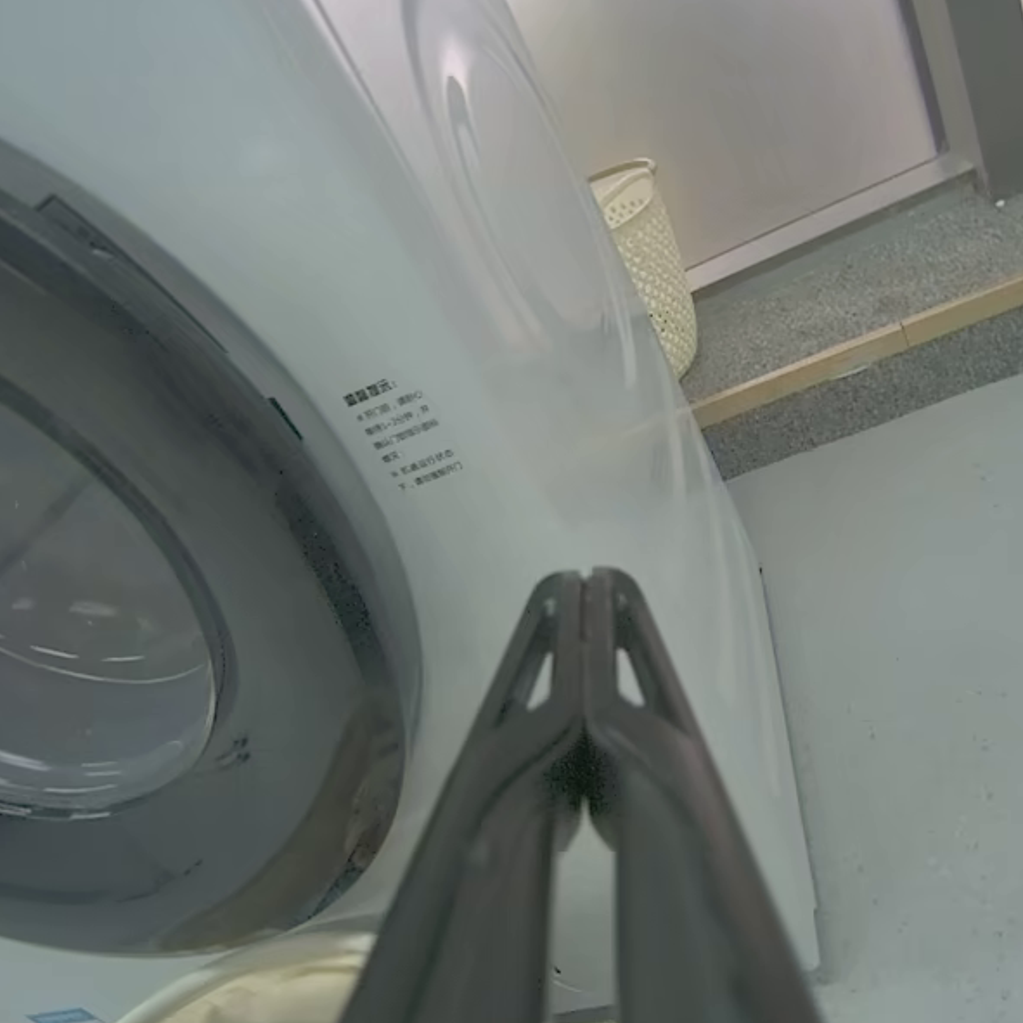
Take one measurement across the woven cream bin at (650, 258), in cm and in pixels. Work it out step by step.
Actual size ≈ 24.3 cm
Endpoints: (620, 167), (686, 367)
Size in the image = √((686 - 620)² + (367 - 167)²) = 211 px
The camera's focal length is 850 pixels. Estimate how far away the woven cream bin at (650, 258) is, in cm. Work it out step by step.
Distance = focal length · actual size / size in the image = 850 · 24.3 / 211 = 97.9 cm
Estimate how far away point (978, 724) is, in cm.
62.9
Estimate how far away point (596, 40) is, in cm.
113.6
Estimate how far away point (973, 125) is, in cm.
101.4
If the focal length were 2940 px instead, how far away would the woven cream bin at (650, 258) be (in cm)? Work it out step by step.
Distance = focal length · actual size / size in the image = 2940 · 24.3 / 211 = 338.6 cm
